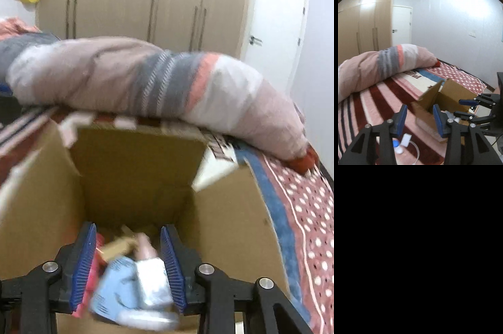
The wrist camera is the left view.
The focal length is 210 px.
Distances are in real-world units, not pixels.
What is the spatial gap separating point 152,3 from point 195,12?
40.4cm

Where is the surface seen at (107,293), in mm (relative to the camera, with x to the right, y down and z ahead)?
(-60, 141, 193)

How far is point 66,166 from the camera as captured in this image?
19.3cm

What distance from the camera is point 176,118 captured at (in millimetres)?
626

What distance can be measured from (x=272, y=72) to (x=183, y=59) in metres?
2.47

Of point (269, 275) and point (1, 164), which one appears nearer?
point (269, 275)

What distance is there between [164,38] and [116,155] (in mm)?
1967

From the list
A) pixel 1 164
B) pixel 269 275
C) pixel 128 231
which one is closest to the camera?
pixel 269 275

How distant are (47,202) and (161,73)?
461 millimetres

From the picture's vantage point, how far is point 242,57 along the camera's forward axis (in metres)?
2.07

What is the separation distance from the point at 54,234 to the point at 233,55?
217.6 centimetres

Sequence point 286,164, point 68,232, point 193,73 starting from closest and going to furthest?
point 68,232, point 193,73, point 286,164

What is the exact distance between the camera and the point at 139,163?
0.21 metres

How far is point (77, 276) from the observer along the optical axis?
68 millimetres

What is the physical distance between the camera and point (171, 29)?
1.68 meters

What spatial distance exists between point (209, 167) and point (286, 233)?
0.23m

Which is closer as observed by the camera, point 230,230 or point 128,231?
point 230,230

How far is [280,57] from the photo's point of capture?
2174 millimetres

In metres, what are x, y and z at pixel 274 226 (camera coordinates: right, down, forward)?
(0.213, 0.109, 0.351)

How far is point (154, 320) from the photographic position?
0.17 m

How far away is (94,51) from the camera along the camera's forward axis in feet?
1.70

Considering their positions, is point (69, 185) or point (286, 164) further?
point (286, 164)

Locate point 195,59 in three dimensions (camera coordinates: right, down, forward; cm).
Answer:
(8.9, -29.1, 51.2)
